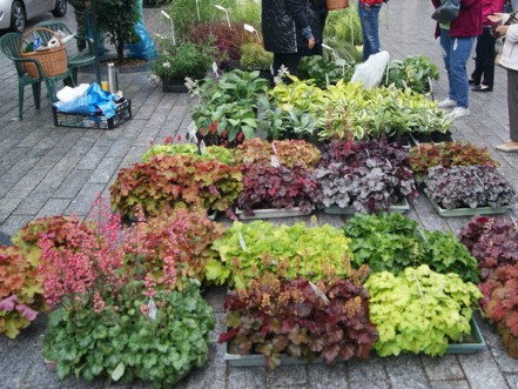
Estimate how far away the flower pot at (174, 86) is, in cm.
796.5
